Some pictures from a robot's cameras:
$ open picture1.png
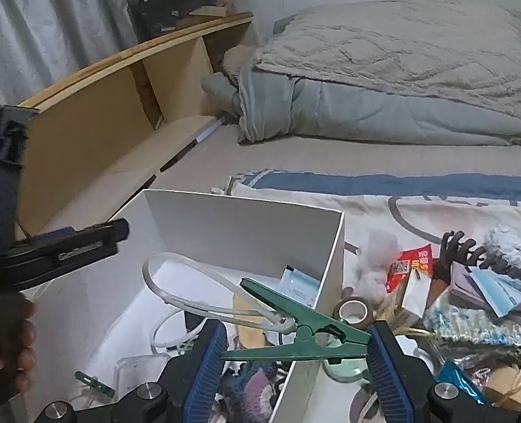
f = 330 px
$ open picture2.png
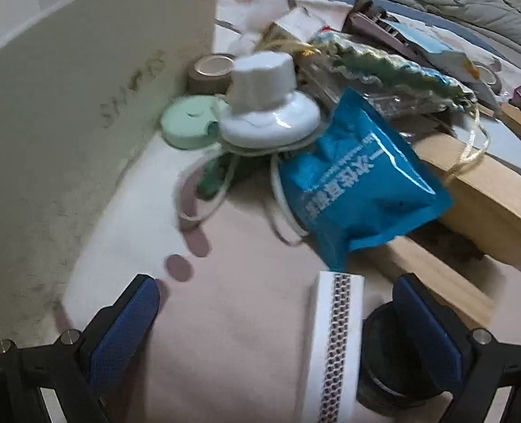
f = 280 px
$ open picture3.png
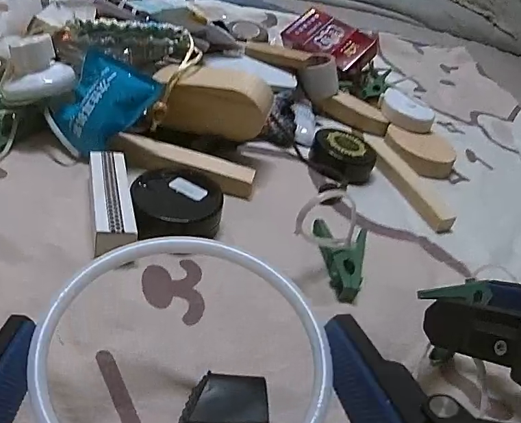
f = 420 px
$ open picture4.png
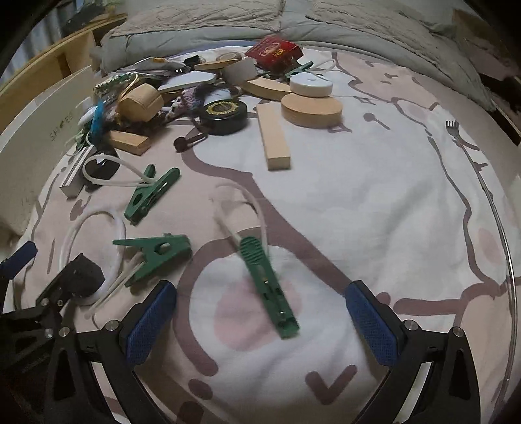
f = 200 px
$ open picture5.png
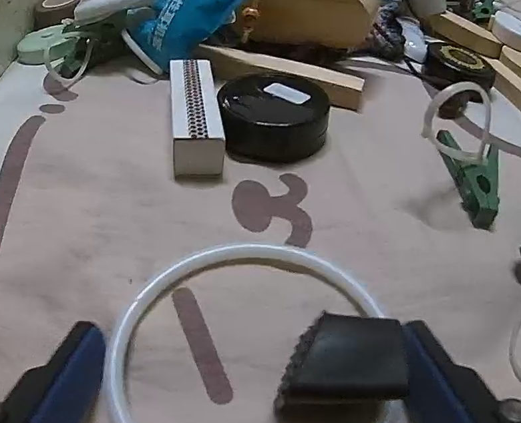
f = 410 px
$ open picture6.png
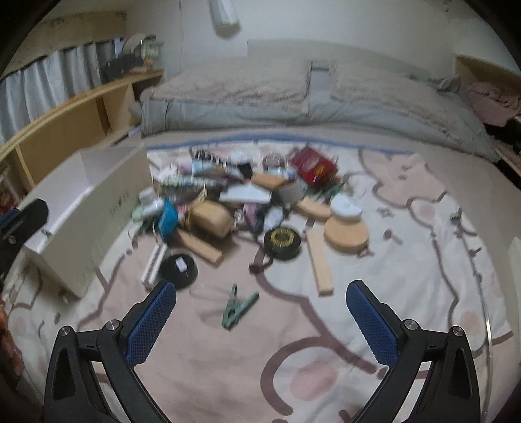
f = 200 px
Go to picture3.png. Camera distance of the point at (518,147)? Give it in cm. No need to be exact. Approx. 44 cm.
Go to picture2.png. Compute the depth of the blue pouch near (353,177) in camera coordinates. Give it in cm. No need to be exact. Approx. 11 cm.
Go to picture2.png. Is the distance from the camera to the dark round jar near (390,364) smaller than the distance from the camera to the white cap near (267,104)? Yes.
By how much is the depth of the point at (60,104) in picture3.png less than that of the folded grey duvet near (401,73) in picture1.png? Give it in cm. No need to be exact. 40 cm.
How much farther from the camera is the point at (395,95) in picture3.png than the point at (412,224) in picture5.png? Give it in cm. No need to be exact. 23 cm.
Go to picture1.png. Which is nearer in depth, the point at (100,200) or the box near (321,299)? The box near (321,299).
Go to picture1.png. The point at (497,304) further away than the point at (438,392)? Yes.
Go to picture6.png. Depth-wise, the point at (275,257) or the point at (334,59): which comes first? The point at (275,257).
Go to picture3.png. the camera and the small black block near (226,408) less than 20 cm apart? Yes.
